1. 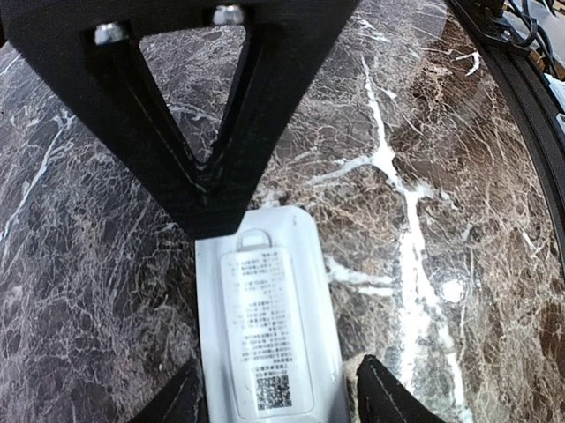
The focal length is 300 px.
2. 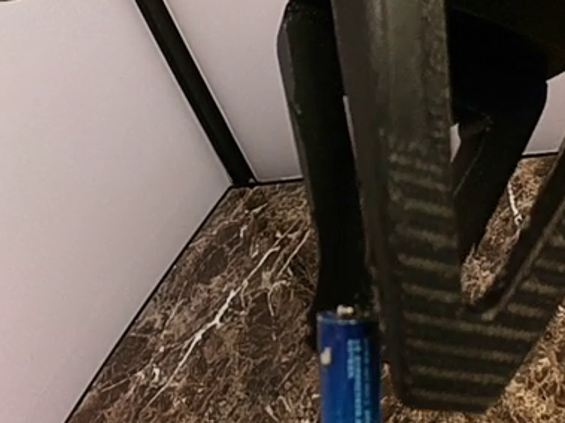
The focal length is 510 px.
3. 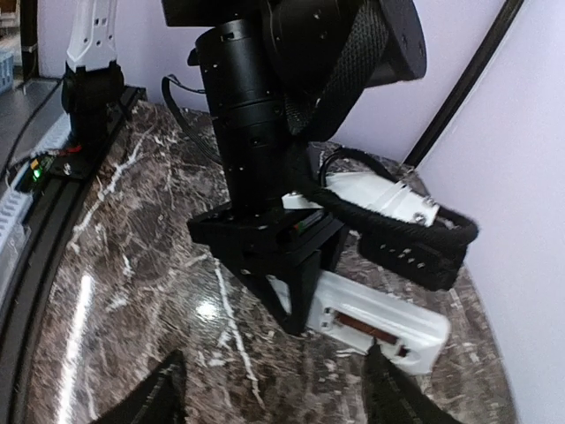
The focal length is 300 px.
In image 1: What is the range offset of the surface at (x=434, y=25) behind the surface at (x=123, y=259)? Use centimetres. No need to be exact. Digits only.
10
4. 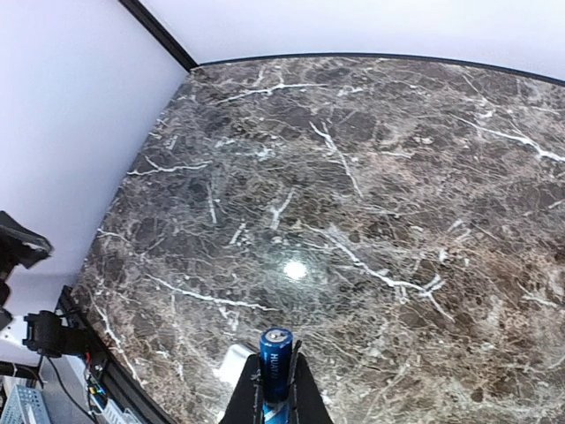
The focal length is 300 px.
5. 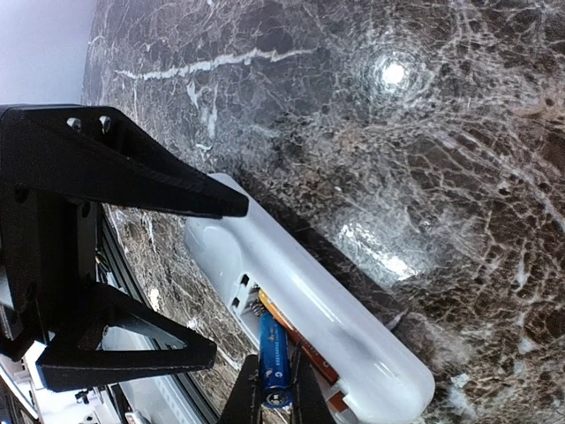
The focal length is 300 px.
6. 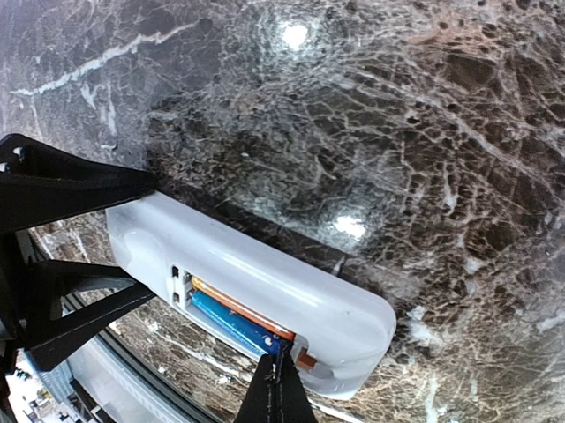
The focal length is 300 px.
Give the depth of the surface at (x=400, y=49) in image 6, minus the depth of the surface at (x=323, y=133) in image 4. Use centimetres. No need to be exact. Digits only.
-40
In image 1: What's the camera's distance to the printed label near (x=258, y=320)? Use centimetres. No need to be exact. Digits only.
9
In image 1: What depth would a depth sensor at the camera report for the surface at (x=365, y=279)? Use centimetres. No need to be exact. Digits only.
12
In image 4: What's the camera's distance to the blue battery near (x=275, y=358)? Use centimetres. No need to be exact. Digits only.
9
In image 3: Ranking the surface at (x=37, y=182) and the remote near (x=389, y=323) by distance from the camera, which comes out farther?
surface at (x=37, y=182)
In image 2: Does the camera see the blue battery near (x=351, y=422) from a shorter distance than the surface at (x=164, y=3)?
Yep
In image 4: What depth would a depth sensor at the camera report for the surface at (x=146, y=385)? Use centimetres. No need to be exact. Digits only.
42
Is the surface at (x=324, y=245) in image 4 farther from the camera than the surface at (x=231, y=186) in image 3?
Yep
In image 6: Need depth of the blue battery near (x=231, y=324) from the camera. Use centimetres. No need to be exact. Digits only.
10
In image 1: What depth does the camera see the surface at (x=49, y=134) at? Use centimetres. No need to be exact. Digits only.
18
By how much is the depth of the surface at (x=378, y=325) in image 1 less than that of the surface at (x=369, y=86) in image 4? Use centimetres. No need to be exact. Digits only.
35
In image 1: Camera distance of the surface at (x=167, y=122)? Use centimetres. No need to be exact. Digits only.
8
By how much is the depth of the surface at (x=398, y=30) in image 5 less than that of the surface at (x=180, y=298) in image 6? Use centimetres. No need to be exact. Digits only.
4
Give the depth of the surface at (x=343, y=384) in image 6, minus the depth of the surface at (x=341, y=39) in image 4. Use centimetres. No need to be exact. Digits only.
-43
